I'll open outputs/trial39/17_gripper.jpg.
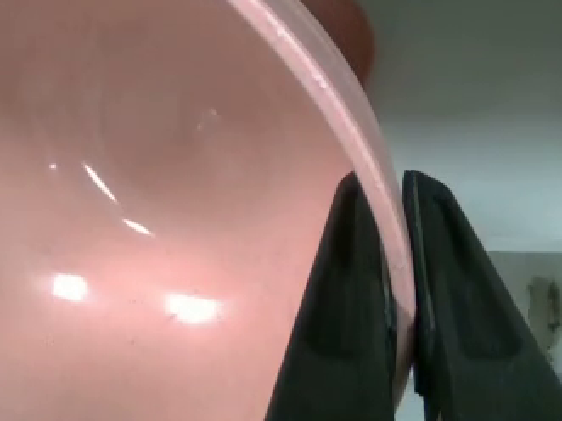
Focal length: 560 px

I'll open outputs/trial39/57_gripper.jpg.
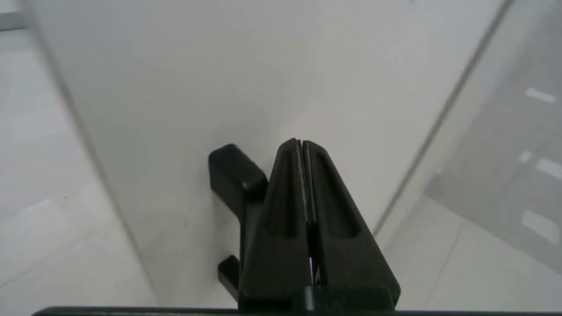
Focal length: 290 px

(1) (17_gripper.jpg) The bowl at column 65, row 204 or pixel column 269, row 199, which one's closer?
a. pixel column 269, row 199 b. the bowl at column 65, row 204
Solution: a.
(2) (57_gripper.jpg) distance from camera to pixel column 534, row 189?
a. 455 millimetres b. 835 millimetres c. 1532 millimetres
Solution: b.
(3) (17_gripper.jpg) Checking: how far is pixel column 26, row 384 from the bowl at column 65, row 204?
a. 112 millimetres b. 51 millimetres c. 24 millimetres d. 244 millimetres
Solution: b.
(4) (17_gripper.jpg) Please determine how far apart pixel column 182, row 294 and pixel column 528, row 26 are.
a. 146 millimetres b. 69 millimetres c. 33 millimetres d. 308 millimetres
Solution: d.
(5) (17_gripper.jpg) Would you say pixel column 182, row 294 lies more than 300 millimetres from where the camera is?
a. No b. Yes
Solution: a.
